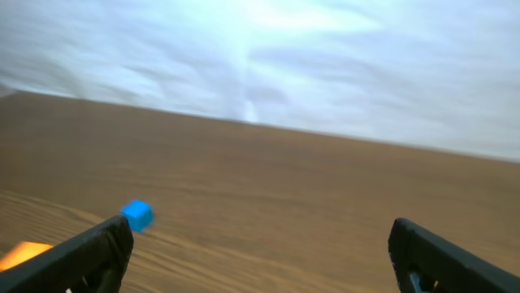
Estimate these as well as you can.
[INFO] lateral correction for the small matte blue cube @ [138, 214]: left
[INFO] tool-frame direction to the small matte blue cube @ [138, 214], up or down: down
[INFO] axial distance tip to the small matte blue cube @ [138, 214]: 18 cm
